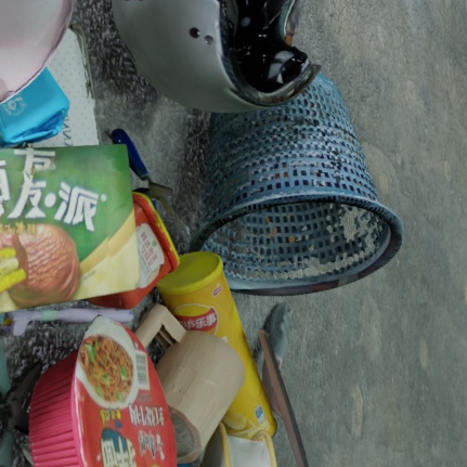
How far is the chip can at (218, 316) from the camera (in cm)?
103.6
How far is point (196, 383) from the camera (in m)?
0.915
